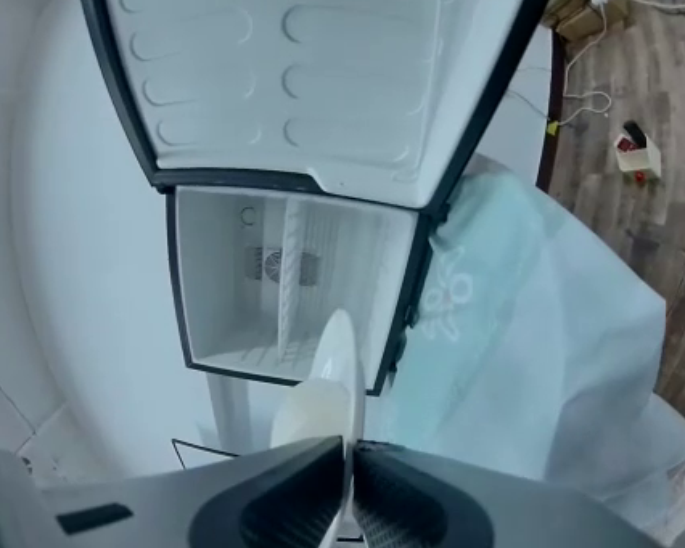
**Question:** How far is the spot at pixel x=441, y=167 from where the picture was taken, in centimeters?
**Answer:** around 24.5 cm

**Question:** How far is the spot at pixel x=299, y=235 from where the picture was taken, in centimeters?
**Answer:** around 60.2 cm

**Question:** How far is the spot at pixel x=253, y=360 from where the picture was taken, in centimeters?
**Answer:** around 50.3 cm

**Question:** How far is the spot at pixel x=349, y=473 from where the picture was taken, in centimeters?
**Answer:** around 8.6 cm

